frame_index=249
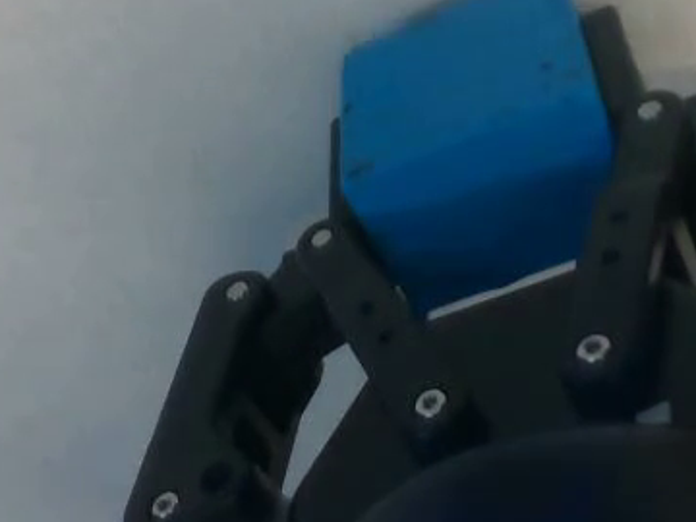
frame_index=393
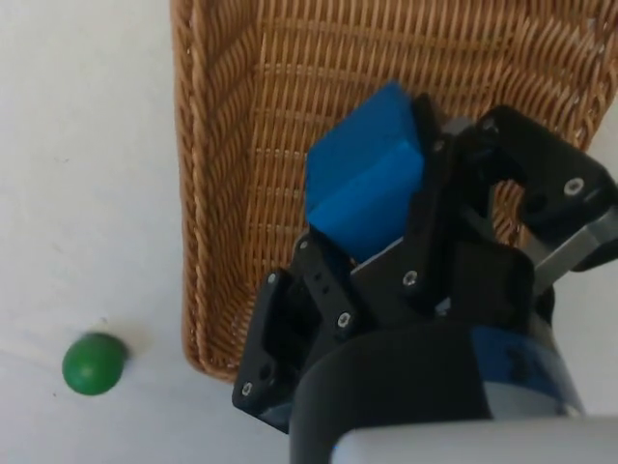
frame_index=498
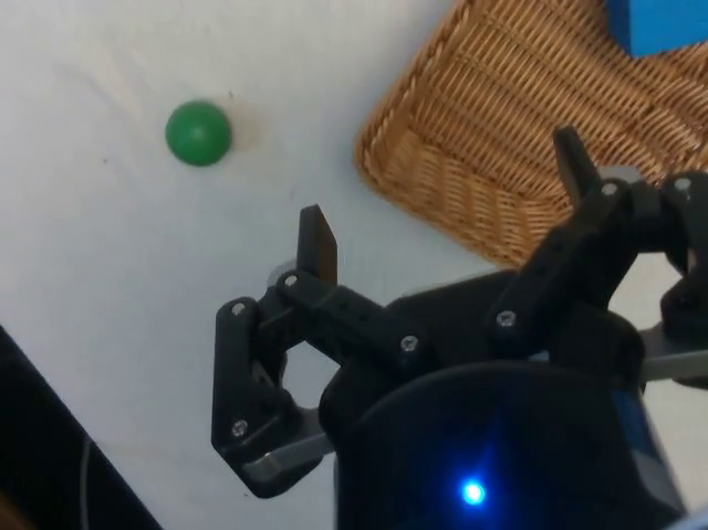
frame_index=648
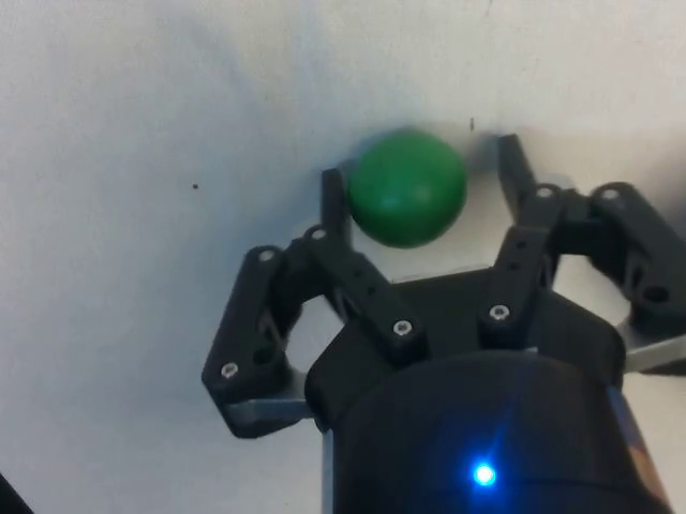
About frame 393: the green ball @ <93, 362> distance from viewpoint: 42.8 cm
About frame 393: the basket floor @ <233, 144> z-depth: 30.8 cm
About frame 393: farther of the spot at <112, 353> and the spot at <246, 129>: the spot at <112, 353>
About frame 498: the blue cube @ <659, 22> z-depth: 35.6 cm
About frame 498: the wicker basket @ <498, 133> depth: 45.2 cm
